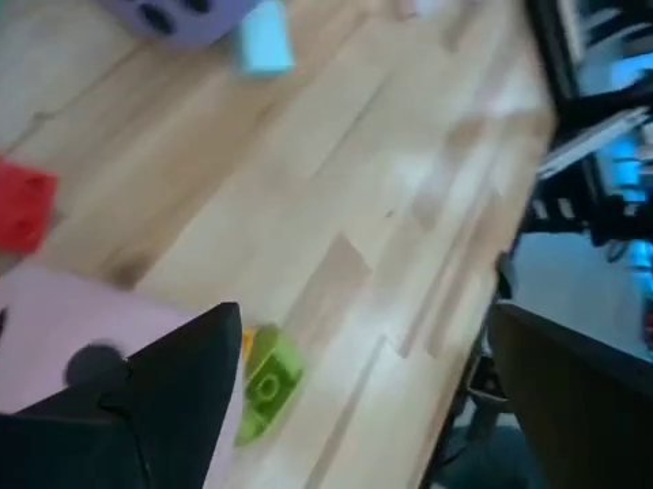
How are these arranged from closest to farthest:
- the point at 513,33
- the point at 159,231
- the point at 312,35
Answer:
the point at 159,231 < the point at 312,35 < the point at 513,33

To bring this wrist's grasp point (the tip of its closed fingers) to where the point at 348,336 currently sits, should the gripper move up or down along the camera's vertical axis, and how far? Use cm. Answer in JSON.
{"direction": "down", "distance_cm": 4.7}

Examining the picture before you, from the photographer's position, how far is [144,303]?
0.215m

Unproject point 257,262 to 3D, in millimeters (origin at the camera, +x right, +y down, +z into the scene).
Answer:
(-41, 11, 263)

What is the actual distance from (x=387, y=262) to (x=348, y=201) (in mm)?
65

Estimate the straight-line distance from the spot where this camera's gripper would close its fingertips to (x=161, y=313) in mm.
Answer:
147

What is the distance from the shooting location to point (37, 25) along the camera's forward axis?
7.17 inches

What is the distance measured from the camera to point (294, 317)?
0.284m

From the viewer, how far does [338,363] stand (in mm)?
313

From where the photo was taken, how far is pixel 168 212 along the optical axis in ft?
0.733

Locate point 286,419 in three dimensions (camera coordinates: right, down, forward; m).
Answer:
(-0.025, 0.111, 0.279)

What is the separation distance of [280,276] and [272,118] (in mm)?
97

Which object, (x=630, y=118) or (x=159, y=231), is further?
(x=630, y=118)

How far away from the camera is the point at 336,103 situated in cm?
30.9

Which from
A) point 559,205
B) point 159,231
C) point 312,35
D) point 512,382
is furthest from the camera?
point 559,205

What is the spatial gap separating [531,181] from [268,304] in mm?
448

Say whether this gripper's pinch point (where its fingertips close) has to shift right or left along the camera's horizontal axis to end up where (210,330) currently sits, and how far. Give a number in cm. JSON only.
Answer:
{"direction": "left", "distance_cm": 3.4}

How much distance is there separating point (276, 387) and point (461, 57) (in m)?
0.366

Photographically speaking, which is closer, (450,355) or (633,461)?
(633,461)

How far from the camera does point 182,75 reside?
0.228 m

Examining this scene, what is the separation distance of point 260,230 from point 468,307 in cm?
27.6

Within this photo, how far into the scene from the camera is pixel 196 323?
0.092m

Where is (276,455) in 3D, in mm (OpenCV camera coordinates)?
(-31, 132, 274)

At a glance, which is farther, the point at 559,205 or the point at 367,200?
the point at 559,205

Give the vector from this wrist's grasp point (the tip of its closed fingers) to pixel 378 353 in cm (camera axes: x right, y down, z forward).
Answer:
(3.0, 6.6, 23.7)

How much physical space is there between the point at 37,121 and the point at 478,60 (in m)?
0.419

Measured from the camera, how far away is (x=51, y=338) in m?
0.186
